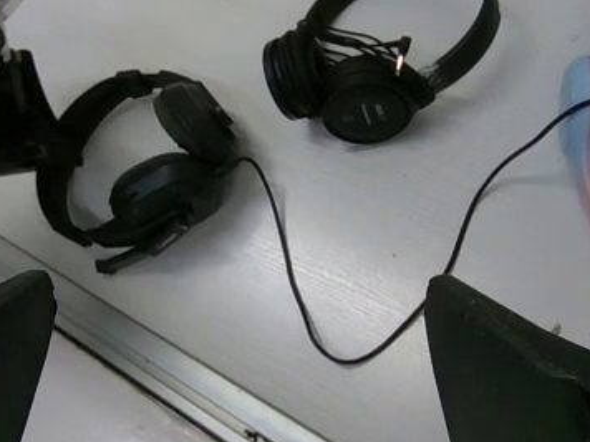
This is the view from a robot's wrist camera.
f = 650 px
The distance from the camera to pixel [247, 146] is 55 centimeters.
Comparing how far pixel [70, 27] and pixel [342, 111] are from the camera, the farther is pixel [70, 27].
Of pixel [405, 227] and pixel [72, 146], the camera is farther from pixel [72, 146].
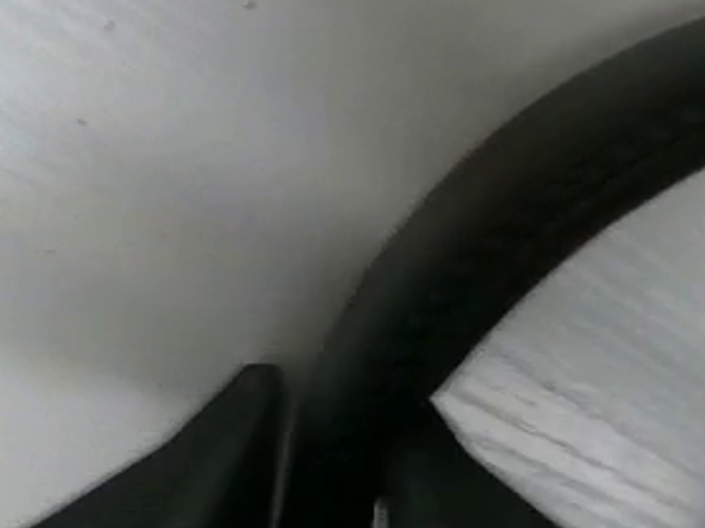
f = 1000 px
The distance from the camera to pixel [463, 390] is 15 centimeters.
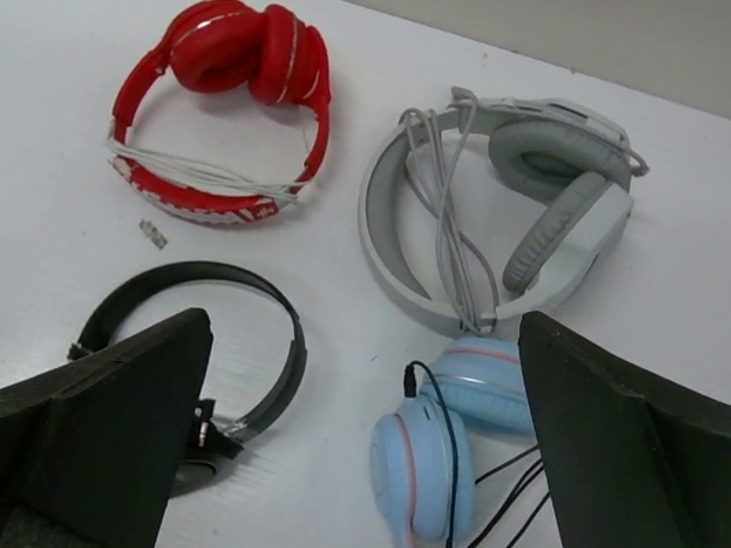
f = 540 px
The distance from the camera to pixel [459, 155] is 46 centimeters.
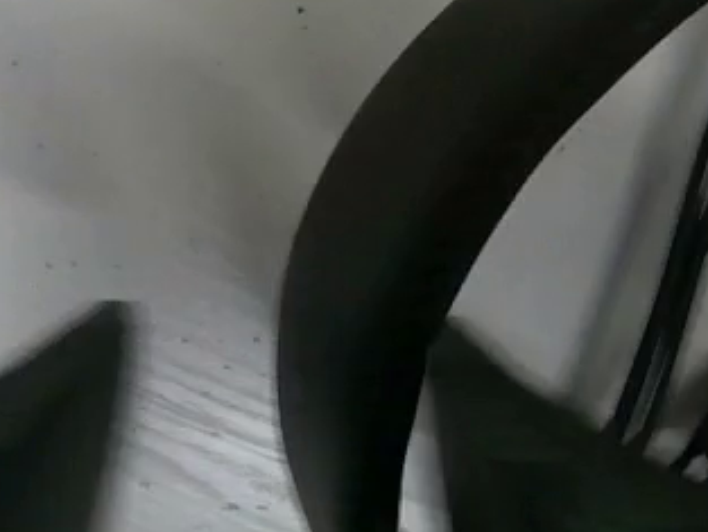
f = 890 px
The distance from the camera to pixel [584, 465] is 8 centimeters.
